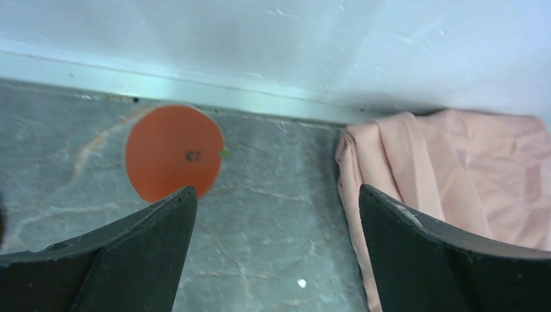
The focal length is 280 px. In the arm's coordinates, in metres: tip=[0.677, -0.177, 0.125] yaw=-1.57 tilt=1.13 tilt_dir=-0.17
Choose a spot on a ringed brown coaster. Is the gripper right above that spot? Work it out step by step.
Ringed brown coaster: pixel (175, 143)
Going straight down, the gripper lands at: (236, 202)
Gap right in the image ≈ -0.054 m
Gap up in the image ≈ 0.048 m
Image right, in the arm's axes = (cos(yaw), sin(yaw)) = (cos(-1.57), sin(-1.57)) = (0.001, -1.000)
Image up, in the arm's axes = (-sin(yaw), cos(yaw)) = (1.000, 0.001)
Move = gap right × image right + gap up × image up = -0.054 × (0.001, -1.000) + 0.048 × (1.000, 0.001) = (0.048, 0.054) m
Target = tip + move = (0.677, -0.177) + (0.048, 0.054) = (0.725, -0.123) m
Distance to move = √(0.048² + 0.054²) = 0.072 m
Lined up (within 0.02 m)? 0.072 ≥ 0.02, so no
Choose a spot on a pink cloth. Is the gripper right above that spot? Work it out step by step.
Pink cloth: pixel (446, 155)
Going straight down, the gripper lands at: (236, 202)
Gap right in the image ≈ 0.192 m
Gap up in the image ≈ 0.044 m
Image right, in the arm's axes = (cos(yaw), sin(yaw)) = (cos(-1.57), sin(-1.57)) = (0.001, -1.000)
Image up, in the arm's axes = (-sin(yaw), cos(yaw)) = (1.000, 0.001)
Move = gap right × image right + gap up × image up = 0.192 × (0.001, -1.000) + 0.044 × (1.000, 0.001) = (0.044, -0.192) m
Target = tip + move = (0.677, -0.177) + (0.044, -0.192) = (0.721, -0.369) m
Distance to move = √(0.044² + (-0.192)²) = 0.197 m
Lined up (within 0.02 m)? 0.197 ≥ 0.02, so no
